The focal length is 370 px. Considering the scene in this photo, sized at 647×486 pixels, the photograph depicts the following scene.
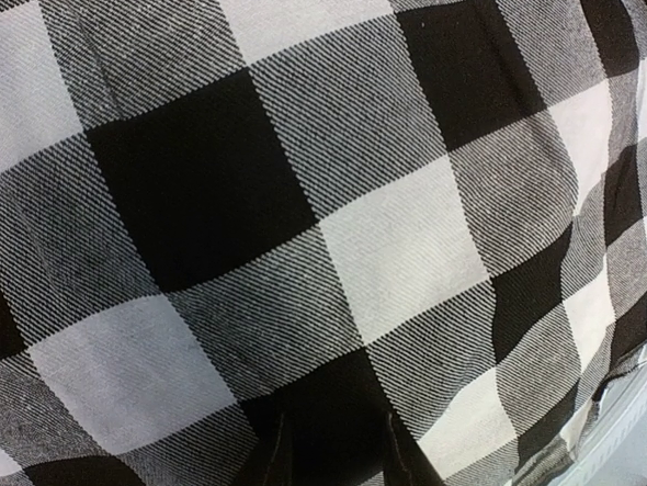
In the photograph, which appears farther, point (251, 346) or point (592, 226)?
point (592, 226)

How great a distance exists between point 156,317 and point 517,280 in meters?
0.107

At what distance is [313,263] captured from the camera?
87 mm

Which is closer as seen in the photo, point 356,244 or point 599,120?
point 356,244

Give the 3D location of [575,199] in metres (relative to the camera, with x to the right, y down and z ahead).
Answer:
(0.091, -0.016, 0.112)

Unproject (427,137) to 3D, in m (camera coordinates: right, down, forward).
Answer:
(0.026, -0.027, 0.089)

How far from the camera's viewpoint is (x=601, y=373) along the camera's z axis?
0.149 meters

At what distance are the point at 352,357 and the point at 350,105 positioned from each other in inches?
2.50

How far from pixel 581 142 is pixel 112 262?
5.93 inches

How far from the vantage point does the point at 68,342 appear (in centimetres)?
7.1

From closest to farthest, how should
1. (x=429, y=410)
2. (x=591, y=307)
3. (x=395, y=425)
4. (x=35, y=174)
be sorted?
(x=35, y=174), (x=395, y=425), (x=429, y=410), (x=591, y=307)

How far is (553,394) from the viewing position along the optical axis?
13.1 cm

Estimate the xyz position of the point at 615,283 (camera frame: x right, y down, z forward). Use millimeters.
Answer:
(139, 19, 137)

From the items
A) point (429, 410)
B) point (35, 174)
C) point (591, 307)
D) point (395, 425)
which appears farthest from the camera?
point (591, 307)

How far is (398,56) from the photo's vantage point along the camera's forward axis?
0.269 feet

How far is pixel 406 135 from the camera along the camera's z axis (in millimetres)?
87

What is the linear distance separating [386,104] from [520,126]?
0.154 ft

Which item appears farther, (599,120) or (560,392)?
(560,392)

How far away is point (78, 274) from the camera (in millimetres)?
71

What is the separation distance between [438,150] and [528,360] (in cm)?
8.9

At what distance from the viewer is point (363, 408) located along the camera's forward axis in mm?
100

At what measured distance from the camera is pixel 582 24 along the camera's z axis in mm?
97

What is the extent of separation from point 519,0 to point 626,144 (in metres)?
0.087
